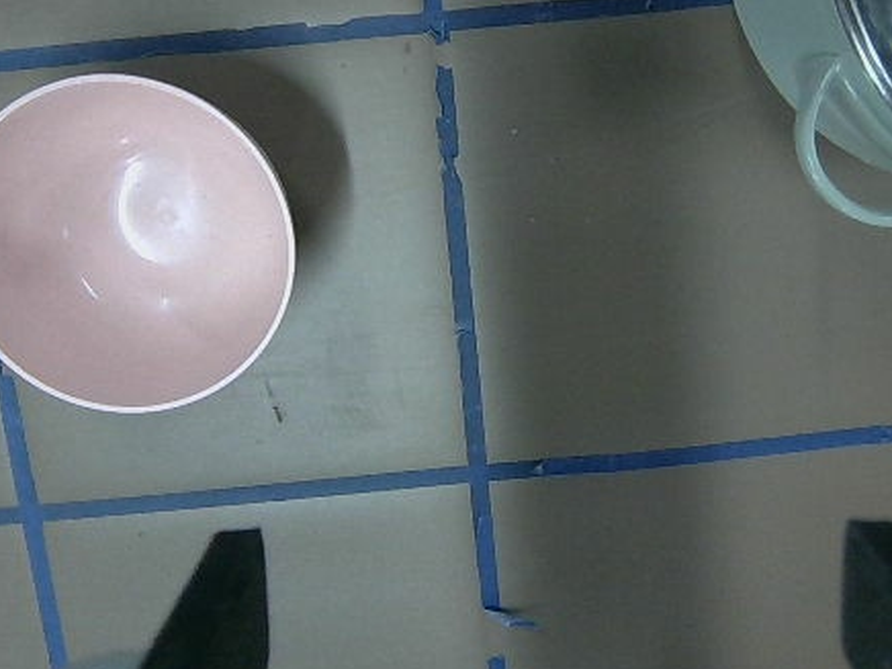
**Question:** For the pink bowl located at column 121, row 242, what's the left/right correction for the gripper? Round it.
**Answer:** left 19 centimeters

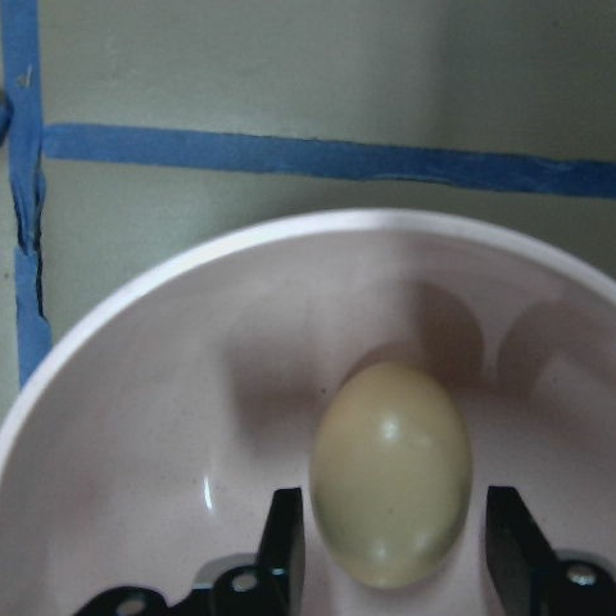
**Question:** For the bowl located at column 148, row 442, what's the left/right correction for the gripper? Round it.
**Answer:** left 6 centimeters

